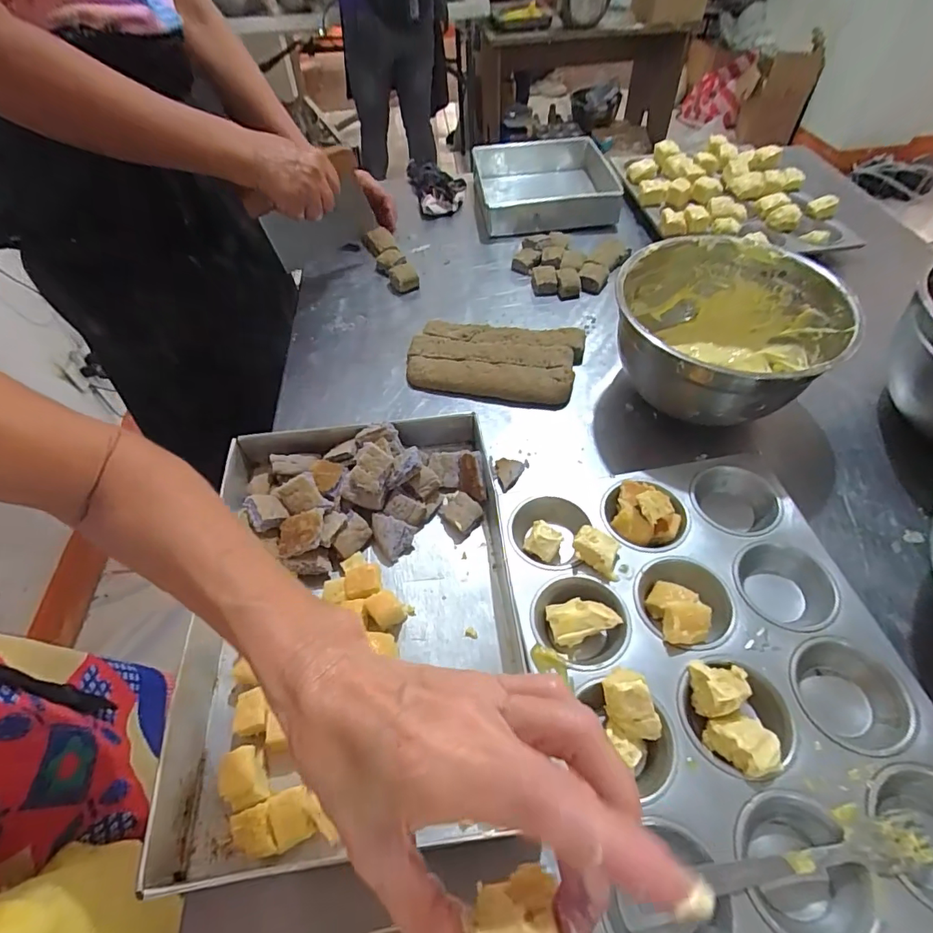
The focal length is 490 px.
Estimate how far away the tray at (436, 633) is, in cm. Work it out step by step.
Opposite edges: (333, 425), (333, 864)
Real size ≈ 35.2 cm
Size in pixels = 864 − 425 = 439 px
Depth = focal length × real size ÷ size in pixels = 490 × 35.2 ÷ 439 = 39.3 cm
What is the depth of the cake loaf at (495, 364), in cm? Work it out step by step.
Opposite edges: (407, 352), (581, 362)
Real size ≈ 20.2 cm
Size in pixels = √((581 − 407)² + (362 − 352)²) = 174 px
Depth = focal length × real size ÷ size in pixels = 490 × 20.2 ÷ 174 = 56.9 cm
